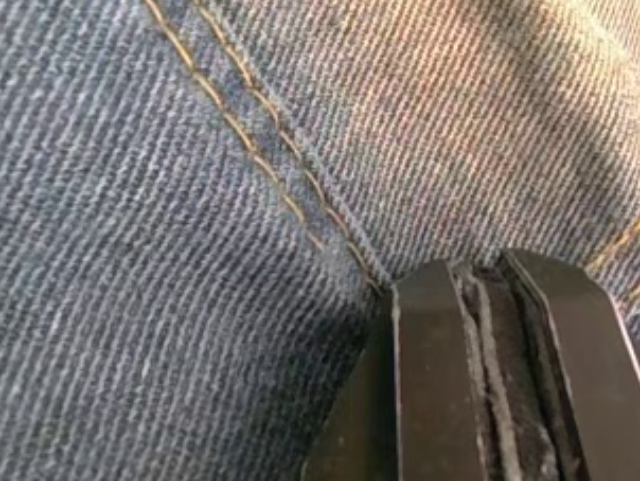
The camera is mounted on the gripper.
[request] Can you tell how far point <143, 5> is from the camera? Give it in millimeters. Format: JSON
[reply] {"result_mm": 87}
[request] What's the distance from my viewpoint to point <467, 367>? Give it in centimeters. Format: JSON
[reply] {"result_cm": 6.8}
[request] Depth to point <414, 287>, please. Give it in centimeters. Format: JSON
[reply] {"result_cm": 8.5}
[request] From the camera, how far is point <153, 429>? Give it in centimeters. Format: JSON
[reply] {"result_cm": 8.1}
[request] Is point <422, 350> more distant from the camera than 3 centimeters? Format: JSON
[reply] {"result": true}
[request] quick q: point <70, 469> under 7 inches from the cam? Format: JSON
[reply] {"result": true}
